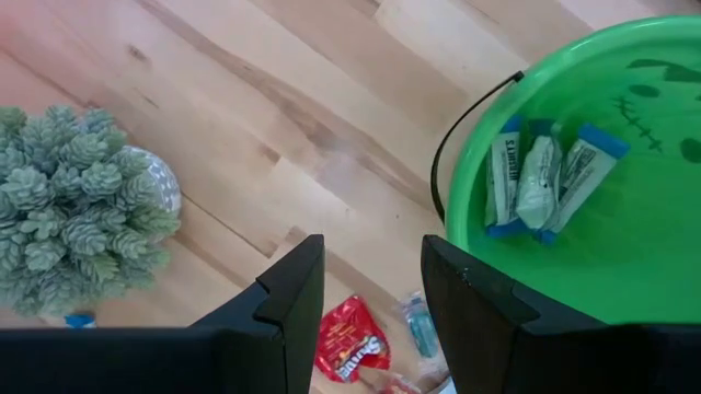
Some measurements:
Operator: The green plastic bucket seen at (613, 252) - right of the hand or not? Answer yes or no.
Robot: Yes
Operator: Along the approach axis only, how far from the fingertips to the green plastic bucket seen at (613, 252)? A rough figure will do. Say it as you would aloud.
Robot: One hundred eighteen millimetres
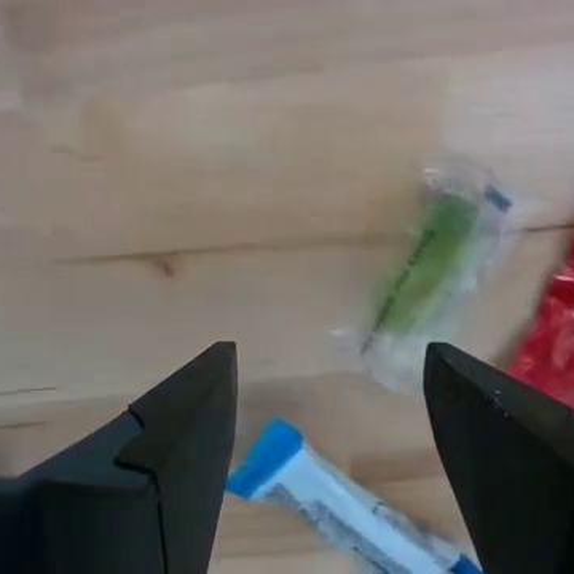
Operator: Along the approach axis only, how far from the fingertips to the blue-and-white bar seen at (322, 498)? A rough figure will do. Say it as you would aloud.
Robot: Thirty-one millimetres
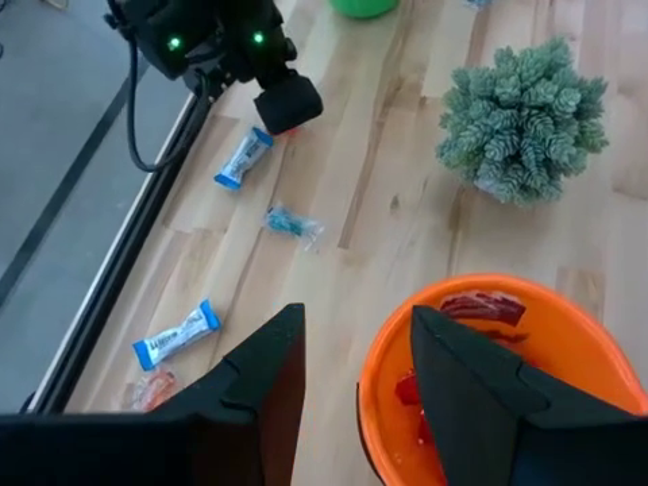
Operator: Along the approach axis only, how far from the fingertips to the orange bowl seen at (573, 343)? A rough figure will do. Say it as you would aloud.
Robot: One hundred fifty-seven millimetres
